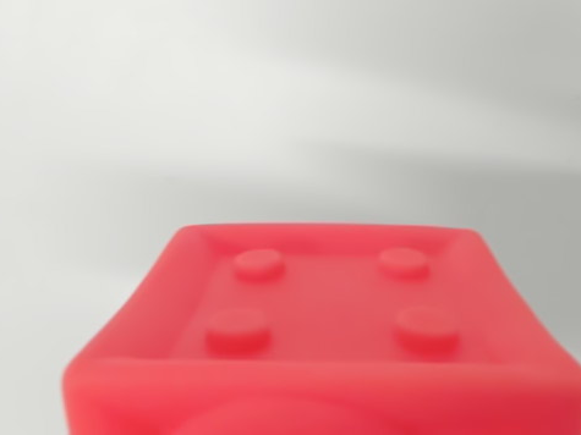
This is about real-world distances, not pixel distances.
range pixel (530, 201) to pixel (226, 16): 11.6 cm
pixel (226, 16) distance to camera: 19.8 cm
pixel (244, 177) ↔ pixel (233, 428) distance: 14.8 cm
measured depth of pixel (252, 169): 21.0 cm
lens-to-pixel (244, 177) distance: 21.1 cm
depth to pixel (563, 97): 19.6 cm
